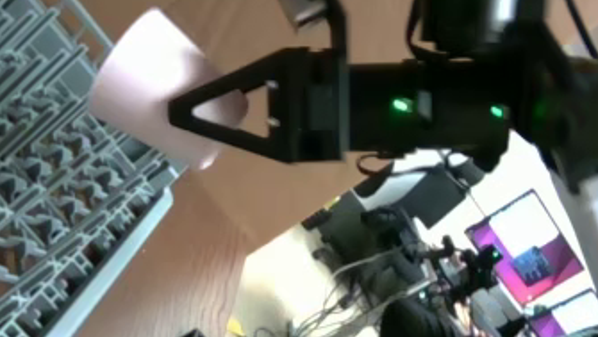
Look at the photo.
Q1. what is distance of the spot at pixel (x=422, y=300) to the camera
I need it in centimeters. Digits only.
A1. 224.3

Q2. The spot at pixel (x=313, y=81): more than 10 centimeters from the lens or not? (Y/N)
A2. Y

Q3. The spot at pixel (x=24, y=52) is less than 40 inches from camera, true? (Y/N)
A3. Y

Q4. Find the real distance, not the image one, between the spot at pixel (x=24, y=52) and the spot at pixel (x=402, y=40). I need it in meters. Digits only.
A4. 0.531

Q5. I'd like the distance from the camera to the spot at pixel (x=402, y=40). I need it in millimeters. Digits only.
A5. 901

